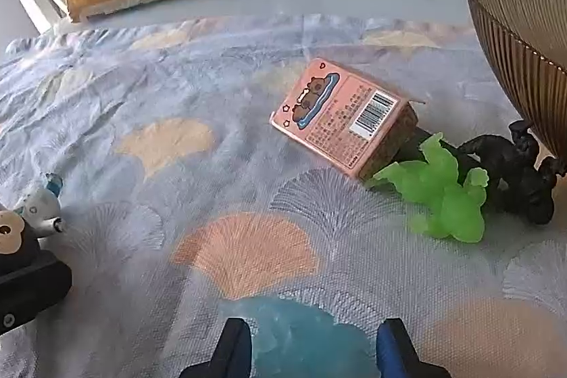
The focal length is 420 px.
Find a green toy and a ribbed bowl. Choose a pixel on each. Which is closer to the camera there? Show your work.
Green toy: at (430, 182), depth ≈ 15.3 cm
Ribbed bowl: at (539, 17), depth ≈ 22.7 cm
Depths: 15.3 < 22.7
Closer to the camera: green toy
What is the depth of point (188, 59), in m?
0.270
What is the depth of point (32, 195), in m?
0.163
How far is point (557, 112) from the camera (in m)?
0.123
